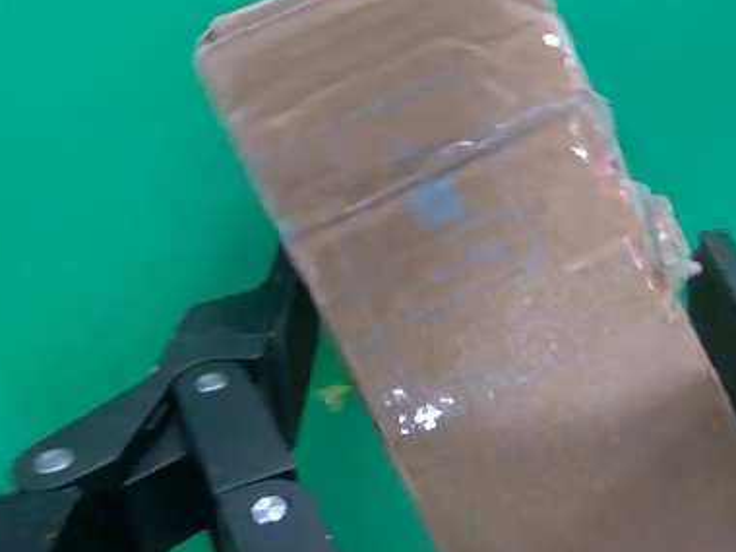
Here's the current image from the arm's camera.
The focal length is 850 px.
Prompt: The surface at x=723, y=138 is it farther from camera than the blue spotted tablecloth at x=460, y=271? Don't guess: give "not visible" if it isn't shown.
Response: not visible

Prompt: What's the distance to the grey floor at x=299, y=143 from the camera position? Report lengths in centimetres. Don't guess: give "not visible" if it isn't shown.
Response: not visible

Prompt: Point to the box, then give the depth in centimetres. Don't guess: give "not visible" if it isn't shown.
Response: x=479, y=328, 13.2 cm

Prompt: Say which is more distant from the camera: the surface at x=390, y=171 or the surface at x=702, y=61.
Response: the surface at x=702, y=61

Prompt: 9 cm: is the surface at x=336, y=161 farther than that from the camera?
Response: yes

